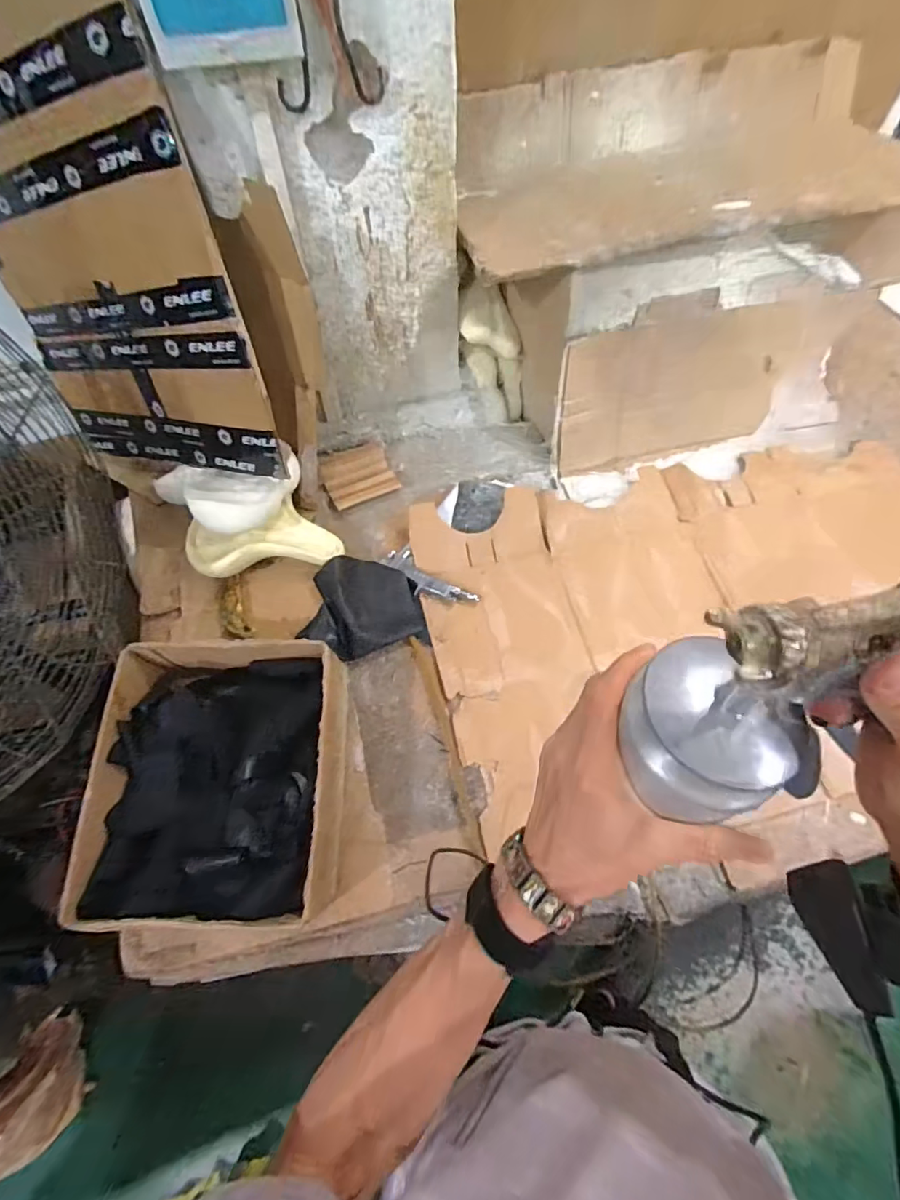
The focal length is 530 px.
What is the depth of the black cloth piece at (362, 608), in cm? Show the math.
Opposite edges: (296, 635), (428, 634)
Actual span ≈ 20.8 cm
Span in pixels = √((428 - 296)² + (635 - 634)²) = 132 px
Distance = focal length × actual span / span in pixels = 530 × 20.8 / 132 = 83.5 cm
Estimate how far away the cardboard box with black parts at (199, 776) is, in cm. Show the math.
Opposite edges: (204, 644), (204, 923)
Actual span ≈ 35.7 cm
Span in pixels = 923 - 644 = 279 px
Distance = focal length × actual span / span in pixels = 530 × 35.7 / 279 = 67.8 cm
